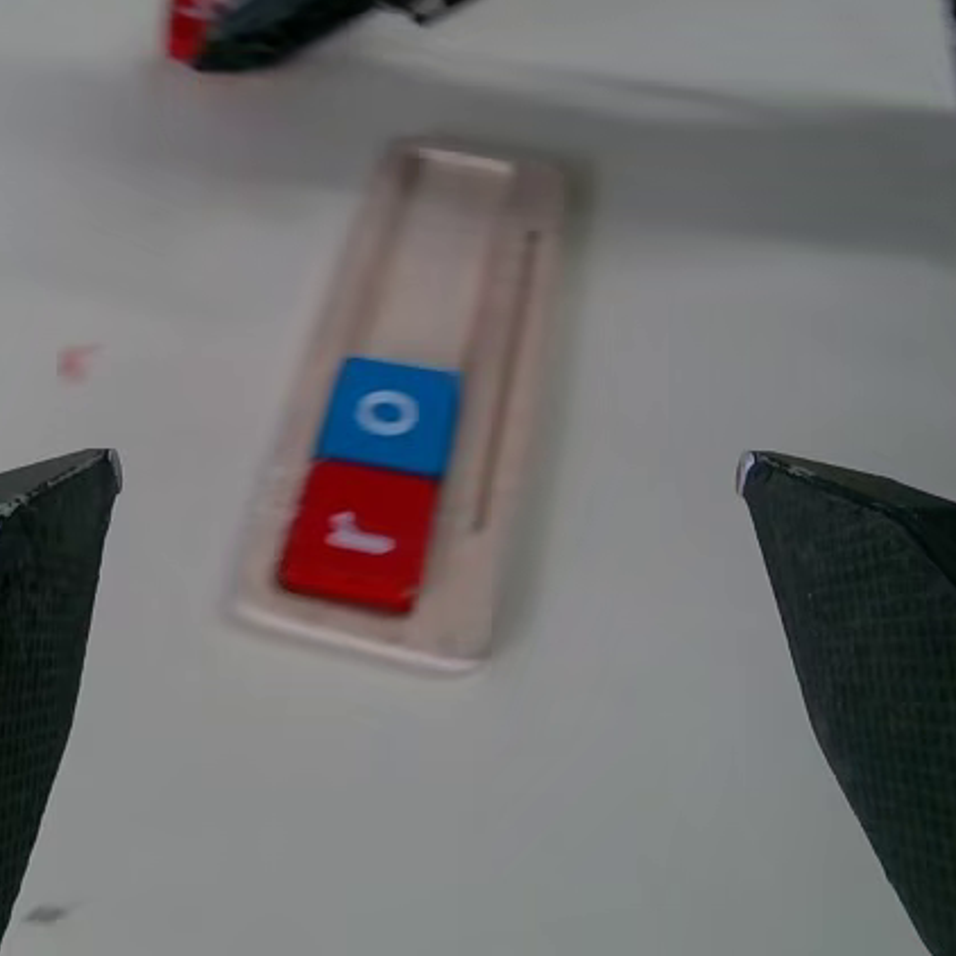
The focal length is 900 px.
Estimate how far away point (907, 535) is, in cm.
7.3
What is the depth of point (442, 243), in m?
0.259
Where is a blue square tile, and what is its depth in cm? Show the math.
Pixel: (395, 411)
Endpoints: (329, 405), (454, 426)
Apparent span = √((454 − 329)² + (426 − 405)²) = 127 px
Real span ≈ 3.1 cm
Depth = focal length × real span / apparent span = 900 × 3.1 / 127 = 22.0 cm
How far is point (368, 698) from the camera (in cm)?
18.7
